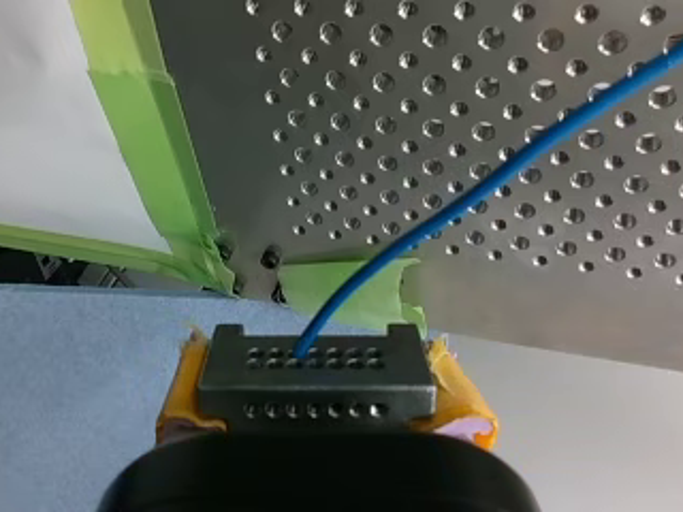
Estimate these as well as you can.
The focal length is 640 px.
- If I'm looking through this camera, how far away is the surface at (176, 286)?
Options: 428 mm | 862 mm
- 428 mm
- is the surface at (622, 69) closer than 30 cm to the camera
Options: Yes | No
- Yes
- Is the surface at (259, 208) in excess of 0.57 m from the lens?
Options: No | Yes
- No
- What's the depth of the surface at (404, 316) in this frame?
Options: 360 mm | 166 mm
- 360 mm
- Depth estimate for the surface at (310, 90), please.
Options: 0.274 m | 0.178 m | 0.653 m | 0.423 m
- 0.274 m
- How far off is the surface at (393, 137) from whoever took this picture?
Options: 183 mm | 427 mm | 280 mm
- 280 mm
